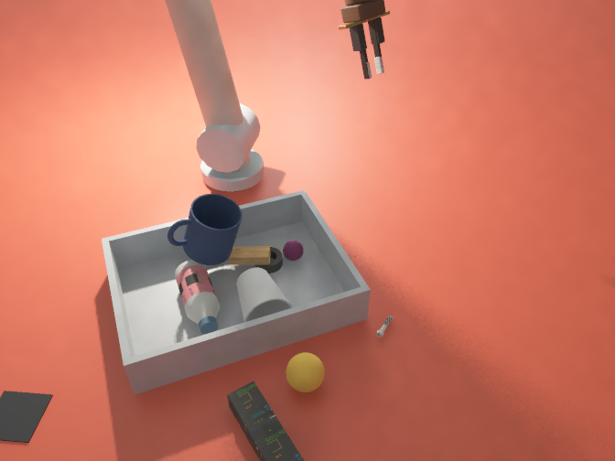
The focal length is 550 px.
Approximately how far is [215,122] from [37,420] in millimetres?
647

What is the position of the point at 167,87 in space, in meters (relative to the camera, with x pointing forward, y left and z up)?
(1.639, 0.414, 0.425)

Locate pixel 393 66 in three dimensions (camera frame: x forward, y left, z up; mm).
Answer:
(1747, -273, 524)

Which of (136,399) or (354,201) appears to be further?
(354,201)

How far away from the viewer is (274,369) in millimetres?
884

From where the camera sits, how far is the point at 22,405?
0.837 m

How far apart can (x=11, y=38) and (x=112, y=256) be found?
1352 millimetres

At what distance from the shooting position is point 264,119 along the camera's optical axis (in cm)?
149.4

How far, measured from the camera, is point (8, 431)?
80.5cm

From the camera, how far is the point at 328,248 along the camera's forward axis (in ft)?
3.396

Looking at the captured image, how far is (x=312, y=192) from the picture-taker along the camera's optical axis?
48.91 inches

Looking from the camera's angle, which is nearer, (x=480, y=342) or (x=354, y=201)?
(x=480, y=342)

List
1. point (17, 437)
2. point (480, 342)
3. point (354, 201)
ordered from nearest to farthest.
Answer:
point (17, 437), point (480, 342), point (354, 201)

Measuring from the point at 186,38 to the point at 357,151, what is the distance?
50.5 centimetres

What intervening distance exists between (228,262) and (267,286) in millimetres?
179

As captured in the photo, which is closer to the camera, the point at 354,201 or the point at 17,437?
the point at 17,437

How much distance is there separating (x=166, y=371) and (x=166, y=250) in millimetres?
293

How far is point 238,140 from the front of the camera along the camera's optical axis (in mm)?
1160

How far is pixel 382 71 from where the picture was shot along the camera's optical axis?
1.062m

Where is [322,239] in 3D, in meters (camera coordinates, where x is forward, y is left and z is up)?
(1.053, -0.029, -0.017)

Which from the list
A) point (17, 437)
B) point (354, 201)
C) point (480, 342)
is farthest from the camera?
point (354, 201)

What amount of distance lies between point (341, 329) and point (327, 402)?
0.142 metres

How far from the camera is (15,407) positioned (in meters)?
0.834
